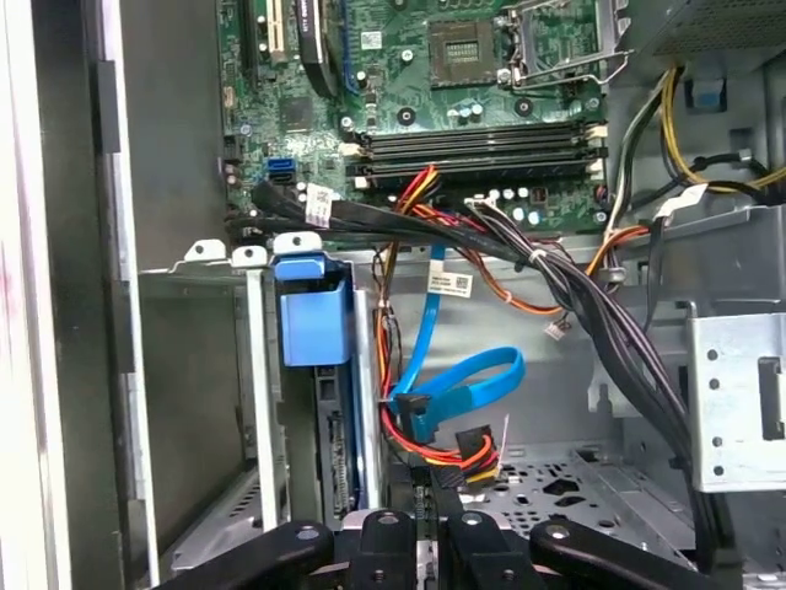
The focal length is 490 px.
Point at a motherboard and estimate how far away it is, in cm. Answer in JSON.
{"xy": [348, 95], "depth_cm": 31.4}
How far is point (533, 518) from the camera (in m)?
0.244
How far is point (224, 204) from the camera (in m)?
0.309
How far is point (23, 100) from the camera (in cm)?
34.2
